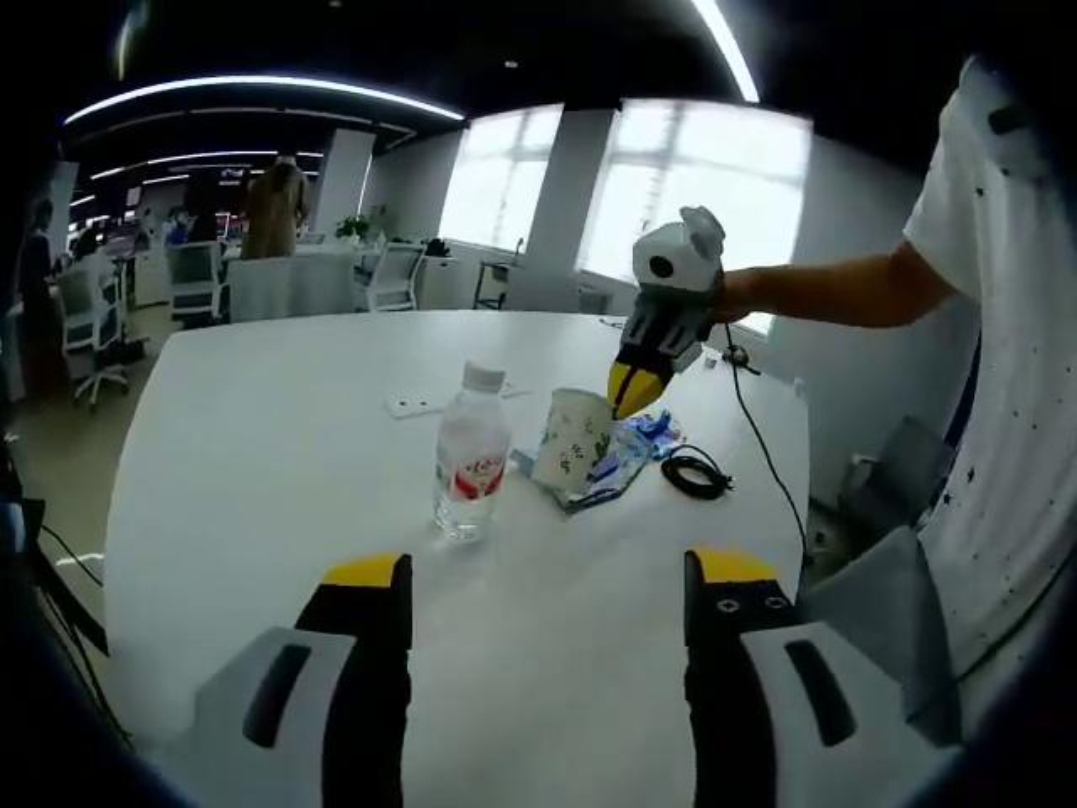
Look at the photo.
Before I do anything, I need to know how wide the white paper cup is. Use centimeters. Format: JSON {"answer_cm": 5.4}
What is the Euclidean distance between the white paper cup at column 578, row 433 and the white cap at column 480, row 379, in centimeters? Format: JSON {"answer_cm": 8.9}
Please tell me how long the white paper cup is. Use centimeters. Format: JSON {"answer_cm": 8.4}
